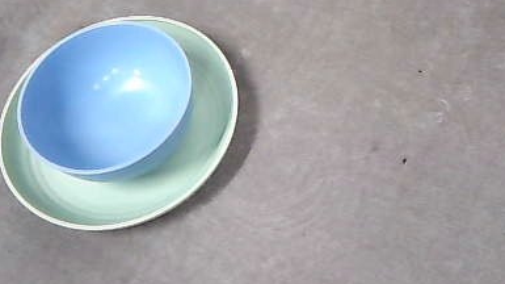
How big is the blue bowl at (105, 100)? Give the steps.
True span ≈ 12.9 cm
Edges: (19, 101), (189, 101)
Span in pixels = 189 - 19 = 170 px
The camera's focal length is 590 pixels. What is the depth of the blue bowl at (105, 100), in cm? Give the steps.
Depth = focal length * true span / span in pixels = 590 * 12.9 / 170 = 44.8 cm
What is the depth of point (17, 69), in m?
0.54
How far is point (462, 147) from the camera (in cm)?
44.6
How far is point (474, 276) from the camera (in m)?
0.41
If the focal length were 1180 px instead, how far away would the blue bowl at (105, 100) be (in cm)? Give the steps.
Depth = focal length * true span / span in pixels = 1180 * 12.9 / 170 = 89.5 cm
